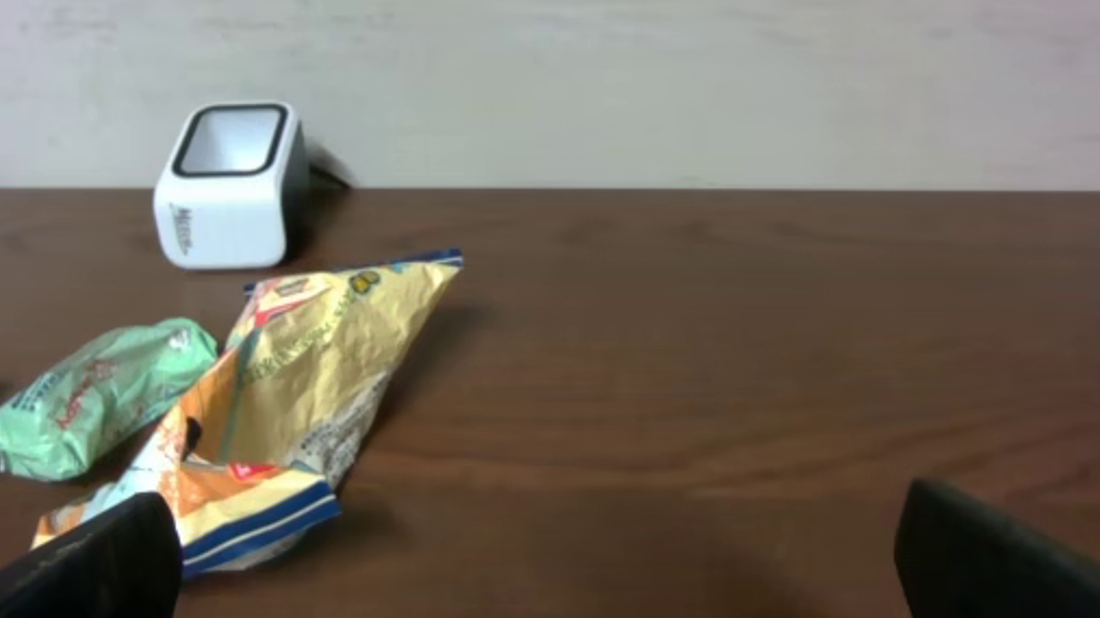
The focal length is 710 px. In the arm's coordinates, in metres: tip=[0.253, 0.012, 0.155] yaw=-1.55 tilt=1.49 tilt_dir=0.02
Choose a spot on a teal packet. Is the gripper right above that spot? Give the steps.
Teal packet: pixel (126, 376)
Spot straight below the gripper: below the picture
Error right in the picture ≈ -0.205 m
Error up in the picture ≈ 0.217 m
Picture right, in the arm's axes = (cos(yaw), sin(yaw)) = (cos(-1.55), sin(-1.55)) = (0.021, -1.000)
Picture up, in the arm's axes = (-sin(yaw), cos(yaw)) = (1.000, 0.021)
Move = error right × picture right + error up × picture up = -0.205 × (0.021, -1.000) + 0.217 × (1.000, 0.021) = (0.213, 0.210) m
Target = tip + move = (0.253, 0.012) + (0.213, 0.210) = (0.466, 0.222) m
Distance to move = √(0.213² + 0.210²) = 0.299 m
Lined up (within 0.02 m)? 0.299 ≥ 0.02, so no
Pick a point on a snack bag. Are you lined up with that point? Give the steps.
Snack bag: pixel (270, 413)
Spot straight below the gripper: below the picture
Error right in the picture ≈ -0.124 m
Error up in the picture ≈ 0.190 m
Picture right, in the arm's axes = (cos(yaw), sin(yaw)) = (cos(-1.55), sin(-1.55)) = (0.021, -1.000)
Picture up, in the arm's axes = (-sin(yaw), cos(yaw)) = (1.000, 0.021)
Move = error right × picture right + error up × picture up = -0.124 × (0.021, -1.000) + 0.190 × (1.000, 0.021) = (0.187, 0.128) m
Target = tip + move = (0.253, 0.012) + (0.187, 0.128) = (0.440, 0.140) m
Distance to move = √(0.187² + 0.128²) = 0.227 m
Lined up (within 0.02 m)? 0.227 ≥ 0.02, so no
